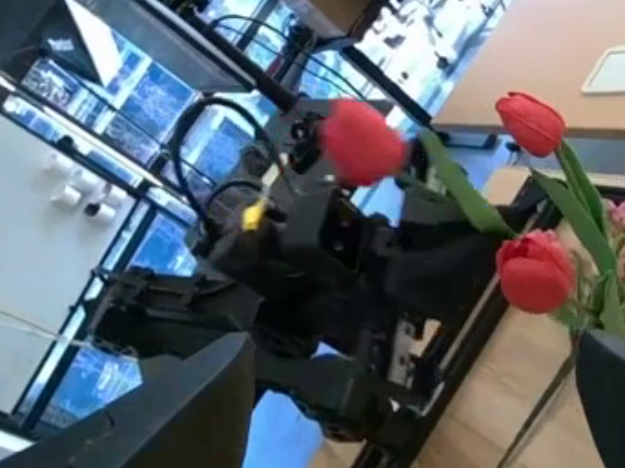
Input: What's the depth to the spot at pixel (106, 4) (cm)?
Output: 100.5
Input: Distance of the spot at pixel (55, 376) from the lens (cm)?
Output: 295.0
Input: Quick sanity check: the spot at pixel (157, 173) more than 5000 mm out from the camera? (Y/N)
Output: N
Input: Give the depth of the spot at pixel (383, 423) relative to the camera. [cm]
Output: 69.7
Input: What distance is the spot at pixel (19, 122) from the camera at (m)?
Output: 2.982
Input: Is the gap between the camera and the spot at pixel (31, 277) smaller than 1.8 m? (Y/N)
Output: N
